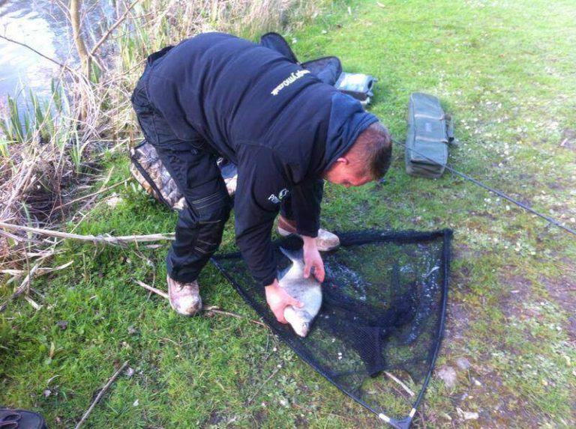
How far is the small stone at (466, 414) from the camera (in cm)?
204.9
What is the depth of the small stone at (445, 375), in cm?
220.5
